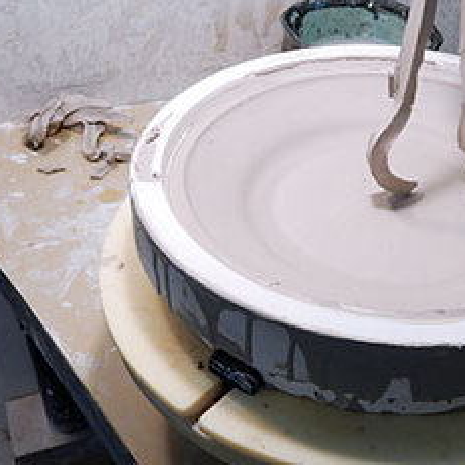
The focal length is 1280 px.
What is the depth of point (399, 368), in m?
0.707
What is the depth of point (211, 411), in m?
0.739
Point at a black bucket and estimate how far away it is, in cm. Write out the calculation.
Pixel: (348, 23)
Endpoints: (280, 19), (441, 35)
Span in pixels = √((441 - 280)² + (35 - 19)²) = 162 px
True span ≈ 14.6 cm
Distance from the camera = focal length · true span / span in pixels = 1280 · 14.6 / 162 = 115.4 cm
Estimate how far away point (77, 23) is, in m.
1.056
